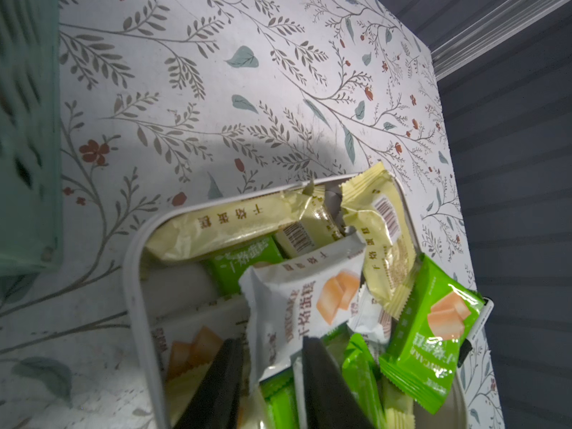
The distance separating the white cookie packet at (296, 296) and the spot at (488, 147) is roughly 504 mm.
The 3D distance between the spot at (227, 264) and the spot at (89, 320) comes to 69 mm.
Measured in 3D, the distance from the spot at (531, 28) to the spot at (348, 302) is 559 mm.
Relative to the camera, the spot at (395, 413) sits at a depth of 153 mm.
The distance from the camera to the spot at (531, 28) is 415 mm.
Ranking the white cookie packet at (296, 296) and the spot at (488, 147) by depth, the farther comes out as the spot at (488, 147).
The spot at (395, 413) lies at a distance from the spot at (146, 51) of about 263 mm.
